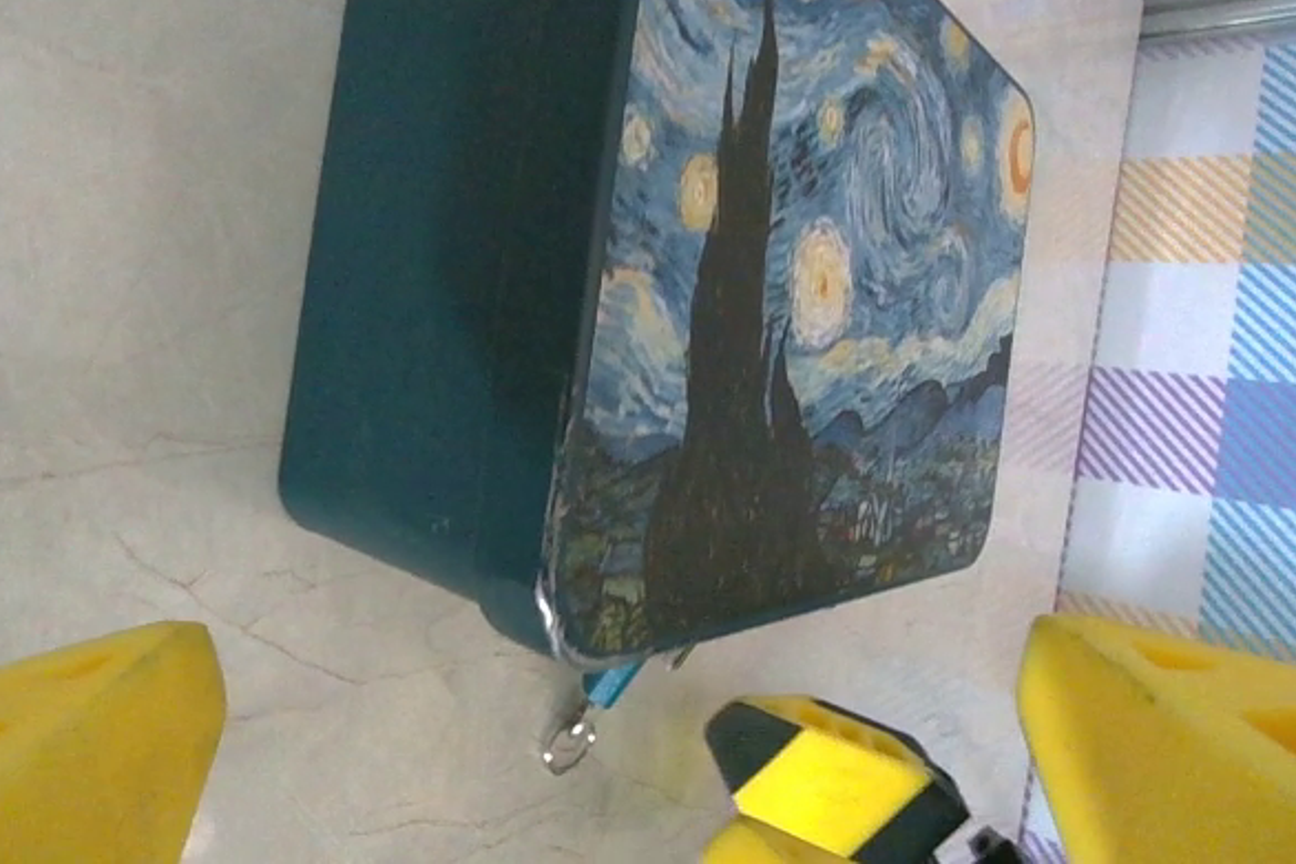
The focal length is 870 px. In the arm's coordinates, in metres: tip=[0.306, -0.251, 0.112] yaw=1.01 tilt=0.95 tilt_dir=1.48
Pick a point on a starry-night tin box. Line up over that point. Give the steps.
Starry-night tin box: pixel (664, 255)
Going straight down, the gripper lands at: (203, 517)
Error right in the picture ≈ 0.029 m
Error up in the picture ≈ 0.043 m
Picture right, in the arm's axes = (cos(yaw), sin(yaw)) = (cos(1.01), sin(1.01)) = (0.532, 0.847)
Picture up, in the arm's axes = (-sin(yaw), cos(yaw)) = (-0.847, 0.532)
Move = error right × picture right + error up × picture up = 0.029 × (0.532, 0.847) + 0.043 × (-0.847, 0.532) = (-0.021, 0.047) m
Goal = tip + move = (0.306, -0.251) + (-0.021, 0.047) = (0.285, -0.204) m
Length of the move = √((-0.021)² + 0.047²) = 0.051 m
Lined up to begin with (within 0.02 m)? 0.051 ≥ 0.02, so no
